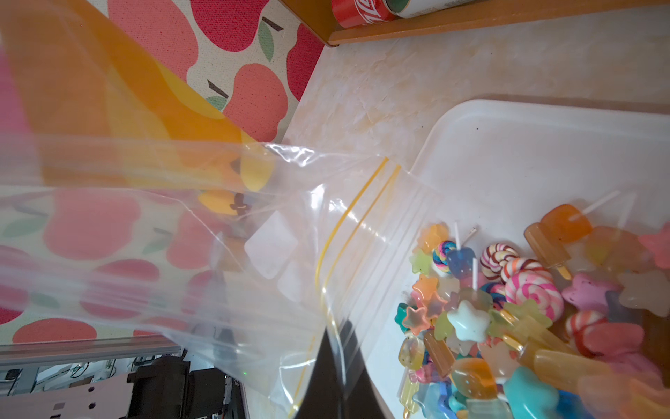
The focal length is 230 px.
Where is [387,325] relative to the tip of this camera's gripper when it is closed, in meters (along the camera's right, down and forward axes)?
(0.049, 0.059, 0.130)

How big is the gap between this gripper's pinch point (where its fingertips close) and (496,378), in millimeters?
106

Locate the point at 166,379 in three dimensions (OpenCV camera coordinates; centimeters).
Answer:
(-25.5, 24.7, 35.1)

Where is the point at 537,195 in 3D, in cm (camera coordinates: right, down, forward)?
(14.3, -0.5, 16.7)

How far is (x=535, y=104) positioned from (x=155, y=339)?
2.992 ft

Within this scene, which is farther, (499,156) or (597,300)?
(499,156)

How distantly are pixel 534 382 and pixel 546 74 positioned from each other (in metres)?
0.202

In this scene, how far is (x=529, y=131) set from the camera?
0.180m

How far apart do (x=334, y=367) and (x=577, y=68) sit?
246 mm

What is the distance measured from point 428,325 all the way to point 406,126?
0.198 metres

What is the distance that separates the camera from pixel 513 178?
180 mm

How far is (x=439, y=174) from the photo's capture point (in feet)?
0.744

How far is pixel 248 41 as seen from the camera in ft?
1.571

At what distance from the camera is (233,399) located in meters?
0.381

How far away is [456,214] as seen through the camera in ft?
0.672

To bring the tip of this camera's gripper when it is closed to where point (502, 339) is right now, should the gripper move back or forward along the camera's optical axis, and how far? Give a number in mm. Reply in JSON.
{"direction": "forward", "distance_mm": 42}

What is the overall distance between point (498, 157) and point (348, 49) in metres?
0.342

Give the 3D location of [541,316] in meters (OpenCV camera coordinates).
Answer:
(0.113, 0.059, 0.129)

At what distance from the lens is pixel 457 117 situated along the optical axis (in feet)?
0.749

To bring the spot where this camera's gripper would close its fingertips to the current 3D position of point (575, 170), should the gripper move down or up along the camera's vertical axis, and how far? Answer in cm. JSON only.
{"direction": "up", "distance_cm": 7.0}

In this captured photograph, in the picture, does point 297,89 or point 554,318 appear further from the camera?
point 297,89

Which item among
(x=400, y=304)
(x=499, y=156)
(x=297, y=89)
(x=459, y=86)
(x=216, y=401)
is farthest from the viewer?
(x=297, y=89)

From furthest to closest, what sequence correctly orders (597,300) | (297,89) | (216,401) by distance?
(297,89) → (216,401) → (597,300)

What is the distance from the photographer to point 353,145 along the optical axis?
34.1 centimetres

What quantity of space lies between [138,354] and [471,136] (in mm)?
874

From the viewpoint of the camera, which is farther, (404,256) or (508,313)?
(404,256)

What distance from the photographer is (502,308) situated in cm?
14.6
